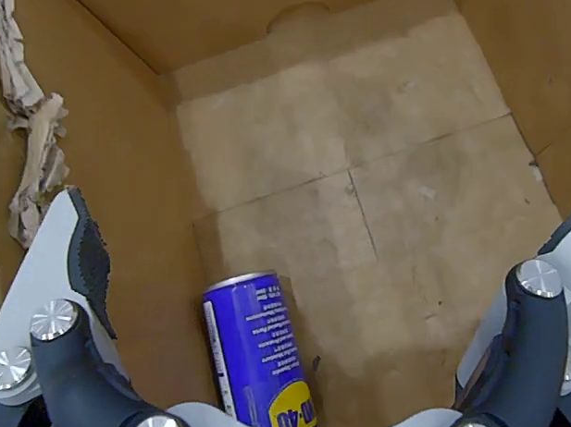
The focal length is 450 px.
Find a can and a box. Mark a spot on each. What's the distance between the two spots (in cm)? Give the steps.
Can: at (257, 360), depth ≈ 22.1 cm
Box: at (331, 5), depth ≈ 30.7 cm
Offset in the image plane ≈ 20.7 cm
Depth offset = 30.7 − 22.1 = 8.6 cm
Distance = √(offset in the image plane² + depth offset²) = √(20.7² + 8.6²) = 22.4 cm
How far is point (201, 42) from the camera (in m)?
0.30
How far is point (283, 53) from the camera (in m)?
0.32
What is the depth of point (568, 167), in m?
0.24
